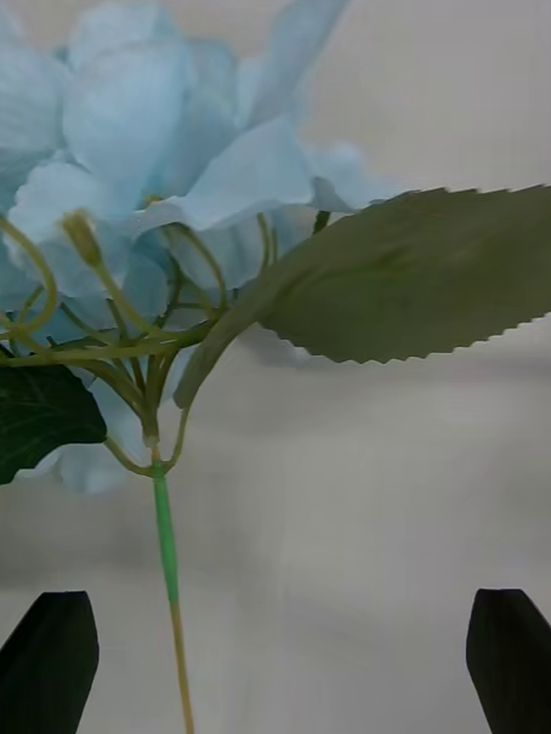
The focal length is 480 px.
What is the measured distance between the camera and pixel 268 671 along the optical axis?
0.627 feet

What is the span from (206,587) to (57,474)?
7.2cm

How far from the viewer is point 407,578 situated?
0.611 feet

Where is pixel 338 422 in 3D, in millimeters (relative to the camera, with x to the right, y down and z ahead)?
(23, 21, 176)

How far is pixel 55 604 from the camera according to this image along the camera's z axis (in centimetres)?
9.5

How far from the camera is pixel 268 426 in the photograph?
17.6 centimetres

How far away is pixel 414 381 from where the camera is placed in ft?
0.573

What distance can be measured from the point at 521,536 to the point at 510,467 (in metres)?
0.029

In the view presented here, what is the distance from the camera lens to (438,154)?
163 millimetres

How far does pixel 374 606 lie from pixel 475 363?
0.337 ft

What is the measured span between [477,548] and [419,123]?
0.520ft

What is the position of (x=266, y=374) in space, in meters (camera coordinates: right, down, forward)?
(-0.003, 0.003, 0.173)

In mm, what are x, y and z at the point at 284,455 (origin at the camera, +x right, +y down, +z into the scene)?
(3, 33, 178)

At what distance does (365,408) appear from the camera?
0.577 ft

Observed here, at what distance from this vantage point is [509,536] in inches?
7.26

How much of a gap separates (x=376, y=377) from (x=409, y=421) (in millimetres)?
21

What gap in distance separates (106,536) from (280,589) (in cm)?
7.1

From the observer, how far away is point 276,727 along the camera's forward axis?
7.68 inches
